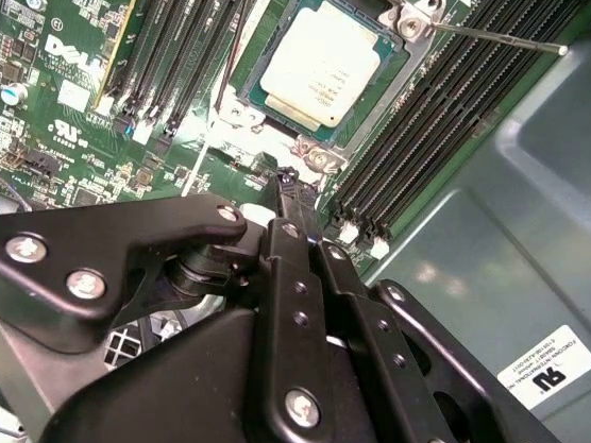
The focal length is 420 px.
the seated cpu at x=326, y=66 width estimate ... 4.3 centimetres
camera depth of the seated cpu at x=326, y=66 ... 18.4 centimetres
